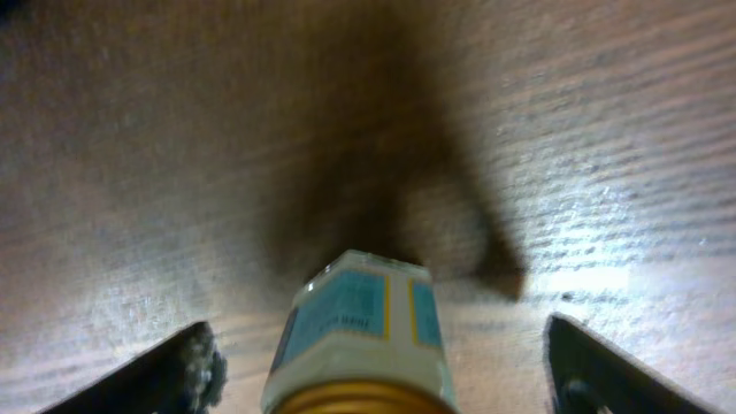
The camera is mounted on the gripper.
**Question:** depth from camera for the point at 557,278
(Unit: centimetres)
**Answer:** 10.3

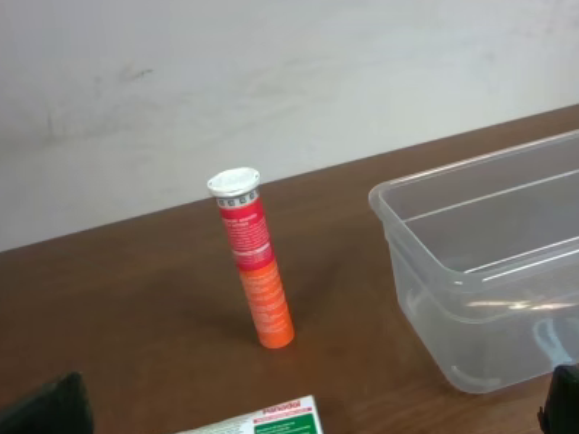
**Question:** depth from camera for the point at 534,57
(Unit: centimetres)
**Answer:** 63.8

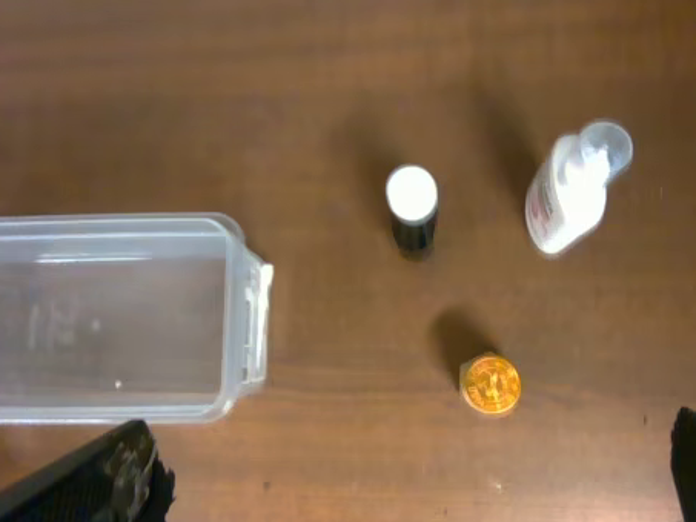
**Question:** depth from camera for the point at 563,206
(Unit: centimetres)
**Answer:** 30.8

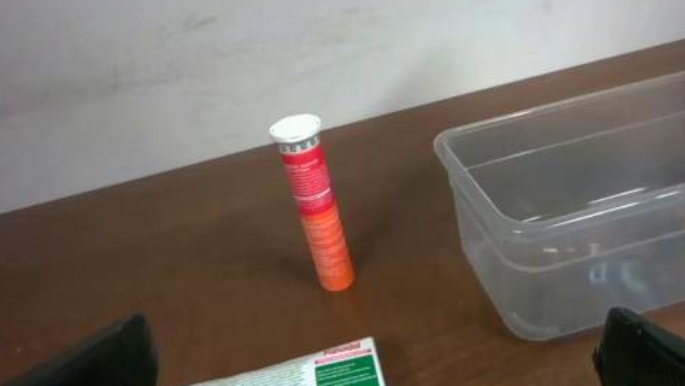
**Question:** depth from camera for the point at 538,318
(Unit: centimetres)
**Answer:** 26.9

